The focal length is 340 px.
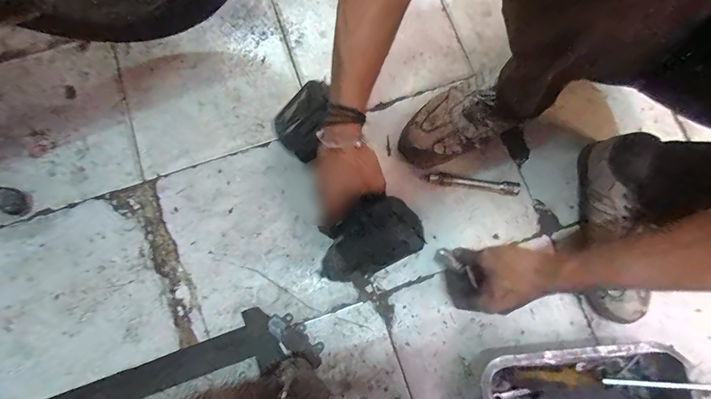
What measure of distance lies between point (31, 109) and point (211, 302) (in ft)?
1.52

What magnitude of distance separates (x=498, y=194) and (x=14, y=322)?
797 mm

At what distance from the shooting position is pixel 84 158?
0.58 m

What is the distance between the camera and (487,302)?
436 millimetres

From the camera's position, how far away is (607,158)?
50.4cm

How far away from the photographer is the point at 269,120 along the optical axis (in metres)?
0.60

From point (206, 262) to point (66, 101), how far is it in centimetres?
39.0

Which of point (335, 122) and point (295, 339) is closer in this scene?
point (335, 122)

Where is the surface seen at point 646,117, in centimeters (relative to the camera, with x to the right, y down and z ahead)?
(50.9, -14.3, 59.6)

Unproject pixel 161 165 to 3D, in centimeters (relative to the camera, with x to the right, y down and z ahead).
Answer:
(-32.6, -5.7, 57.4)

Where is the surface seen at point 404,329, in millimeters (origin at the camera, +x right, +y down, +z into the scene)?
(76, 202, 530)

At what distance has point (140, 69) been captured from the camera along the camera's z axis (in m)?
0.61

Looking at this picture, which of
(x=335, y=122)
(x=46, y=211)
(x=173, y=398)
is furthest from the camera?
(x=46, y=211)

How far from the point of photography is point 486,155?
22.68 inches

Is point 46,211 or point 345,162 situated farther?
point 46,211

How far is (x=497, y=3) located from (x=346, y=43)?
1.388ft

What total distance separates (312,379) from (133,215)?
39.2 cm

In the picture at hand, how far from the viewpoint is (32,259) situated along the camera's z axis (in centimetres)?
54.2

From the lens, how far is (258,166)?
578mm

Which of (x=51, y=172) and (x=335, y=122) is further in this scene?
(x=51, y=172)

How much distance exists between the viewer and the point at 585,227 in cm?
55.9

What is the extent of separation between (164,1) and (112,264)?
402 millimetres

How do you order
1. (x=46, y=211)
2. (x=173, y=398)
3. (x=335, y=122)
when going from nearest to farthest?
(x=335, y=122) < (x=173, y=398) < (x=46, y=211)
